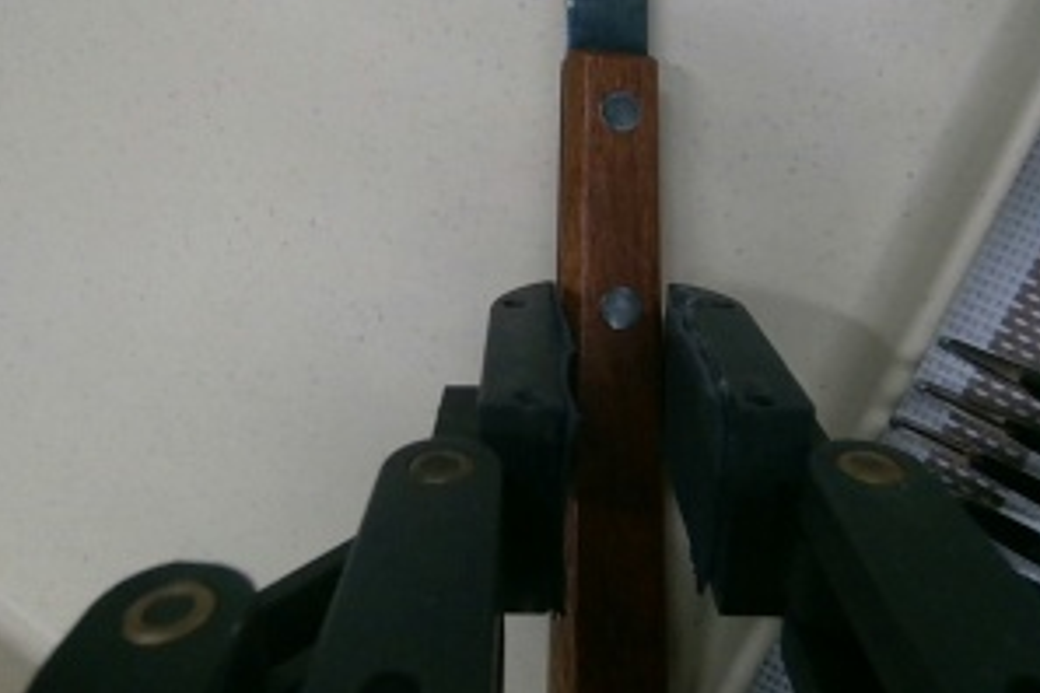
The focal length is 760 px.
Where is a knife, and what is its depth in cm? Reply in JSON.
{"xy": [611, 624], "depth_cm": 9.2}
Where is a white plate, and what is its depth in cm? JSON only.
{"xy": [183, 96], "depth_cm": 13.6}
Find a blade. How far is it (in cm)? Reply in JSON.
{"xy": [590, 5], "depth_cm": 11.8}
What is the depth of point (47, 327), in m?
0.145
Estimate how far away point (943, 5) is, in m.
0.109
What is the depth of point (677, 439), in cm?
8.7
